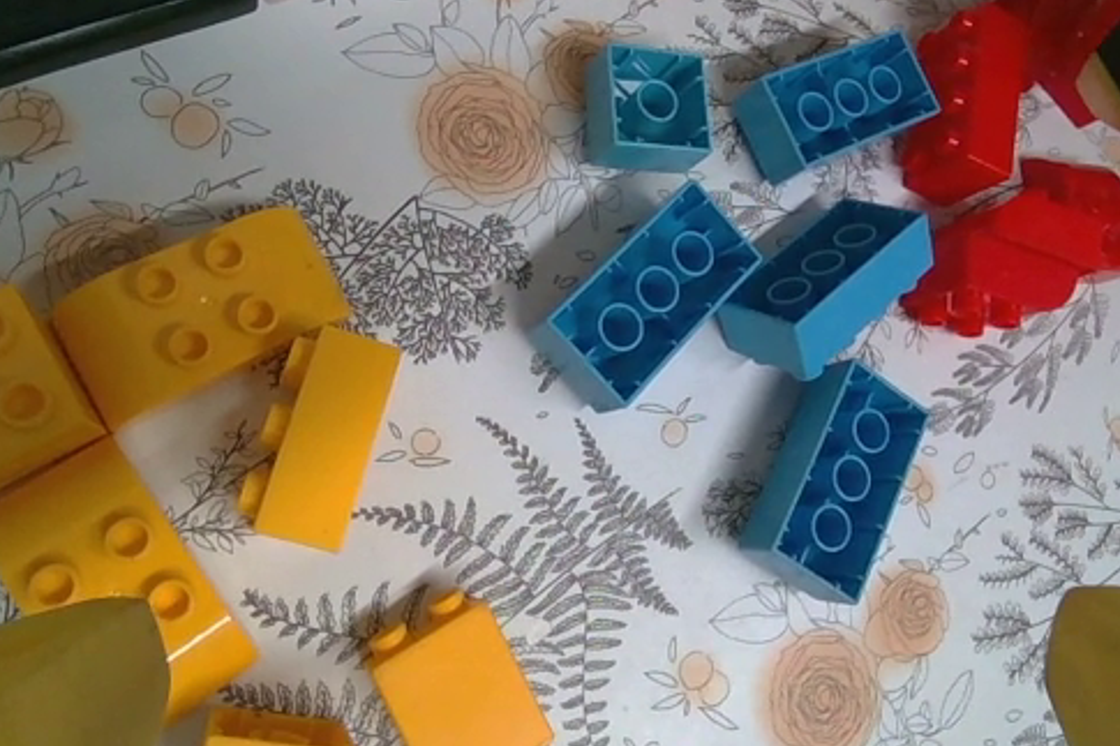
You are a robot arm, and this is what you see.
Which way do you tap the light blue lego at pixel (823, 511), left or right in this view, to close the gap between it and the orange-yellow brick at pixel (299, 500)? Left
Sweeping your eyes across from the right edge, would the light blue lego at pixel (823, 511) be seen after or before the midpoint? Before
